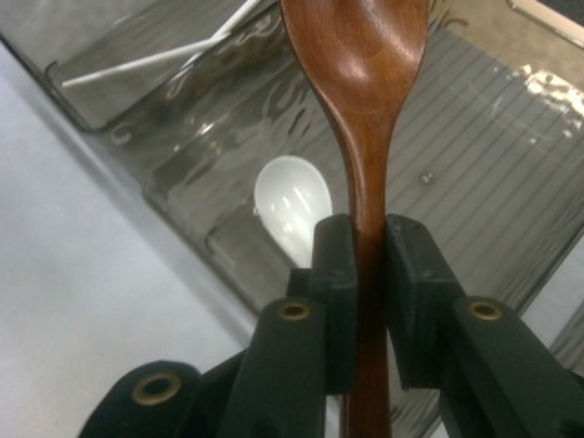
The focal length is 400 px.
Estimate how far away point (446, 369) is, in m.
0.069
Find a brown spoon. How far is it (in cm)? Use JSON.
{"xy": [356, 39], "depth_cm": 8.2}
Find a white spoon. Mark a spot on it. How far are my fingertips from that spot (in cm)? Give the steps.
Where the fingertips would meet: pixel (363, 242), depth ≈ 11.2 cm
White spoon: pixel (292, 201), depth ≈ 23.1 cm
Ahead = object depth - fingertip depth = 23.1 - 11.2 = 11.9 cm
Right of the fingertips ≈ -3.1 cm
Down from the fingertips ≈ -1.7 cm
Straight-line distance = sqrt(ahead^2 + right^2 + down^2) = sqrt(11.9^2 + (-3.1)^2 + (-1.7)^2) = 12.4 cm
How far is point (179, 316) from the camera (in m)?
0.229
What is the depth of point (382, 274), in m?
0.089
